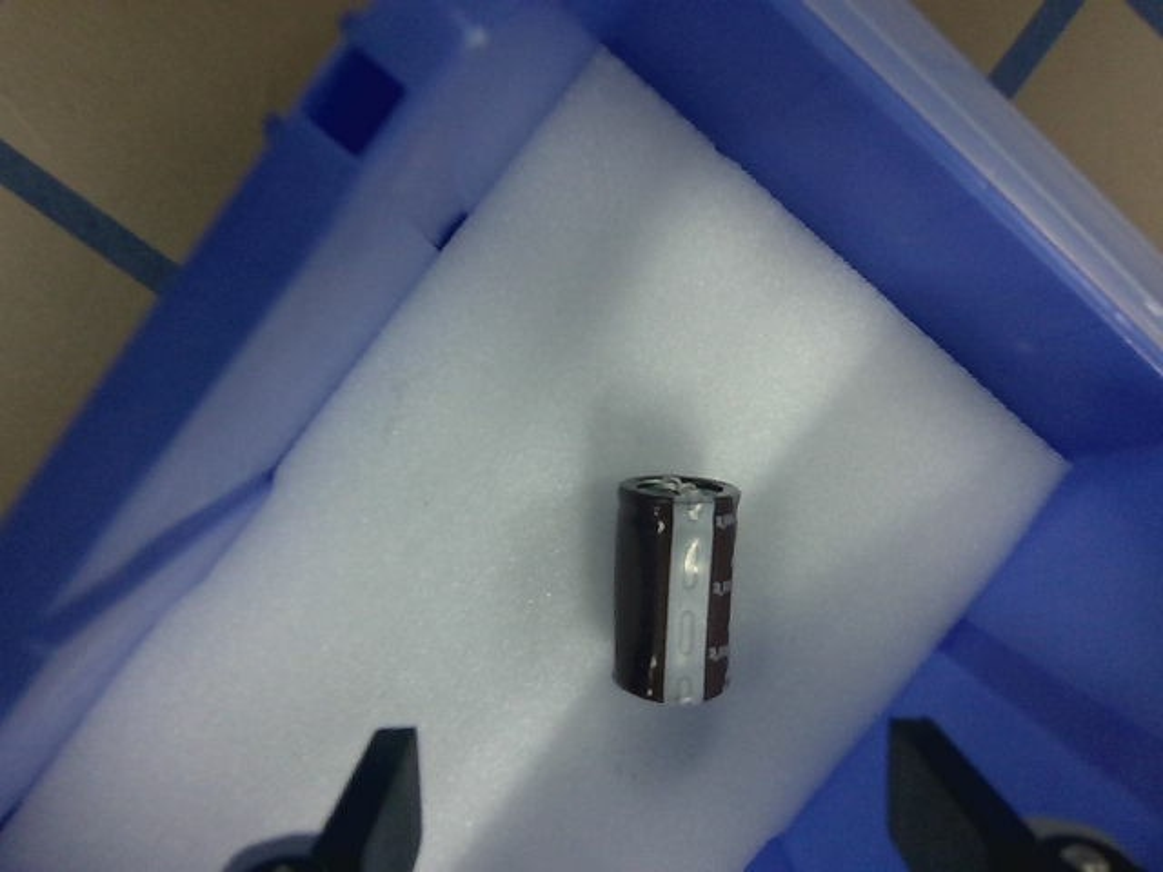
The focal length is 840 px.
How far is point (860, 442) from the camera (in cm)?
24.6
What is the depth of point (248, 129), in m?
0.211
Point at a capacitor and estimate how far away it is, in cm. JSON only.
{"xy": [676, 518], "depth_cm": 21.1}
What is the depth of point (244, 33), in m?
0.208
